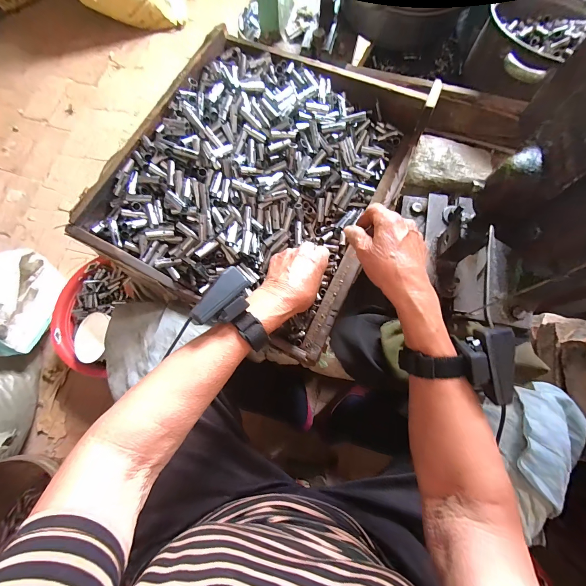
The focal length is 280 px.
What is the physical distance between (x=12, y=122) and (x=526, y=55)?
1.786m

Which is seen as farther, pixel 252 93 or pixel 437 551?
pixel 252 93

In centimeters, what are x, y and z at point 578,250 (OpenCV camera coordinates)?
(23.7, -3.5, 23.5)

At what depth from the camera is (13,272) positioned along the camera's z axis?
29.69 inches

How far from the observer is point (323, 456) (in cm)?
76.9

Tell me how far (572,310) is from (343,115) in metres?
0.657

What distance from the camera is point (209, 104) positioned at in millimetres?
424

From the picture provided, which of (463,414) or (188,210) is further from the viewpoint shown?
(188,210)

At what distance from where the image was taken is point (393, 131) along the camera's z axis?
1.577ft

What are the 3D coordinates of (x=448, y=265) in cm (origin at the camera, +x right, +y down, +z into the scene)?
(25.0, -4.4, 45.6)

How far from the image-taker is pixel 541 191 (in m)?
0.268

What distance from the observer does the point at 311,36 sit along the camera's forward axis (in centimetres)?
62.3

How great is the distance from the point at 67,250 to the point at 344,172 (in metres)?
1.056

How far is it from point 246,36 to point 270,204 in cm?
85.4

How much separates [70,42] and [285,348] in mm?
1822

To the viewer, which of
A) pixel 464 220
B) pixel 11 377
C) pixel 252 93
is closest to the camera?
pixel 464 220

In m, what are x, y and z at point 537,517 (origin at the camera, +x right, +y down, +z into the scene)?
(0.320, 0.294, 0.371)

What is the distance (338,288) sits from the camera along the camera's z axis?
432 mm

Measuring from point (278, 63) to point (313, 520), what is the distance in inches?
26.07

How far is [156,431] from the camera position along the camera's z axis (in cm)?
25.1

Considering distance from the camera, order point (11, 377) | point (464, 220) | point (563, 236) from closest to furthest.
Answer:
point (563, 236), point (464, 220), point (11, 377)

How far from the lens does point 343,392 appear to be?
2.566 ft

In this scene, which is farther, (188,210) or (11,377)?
(11,377)
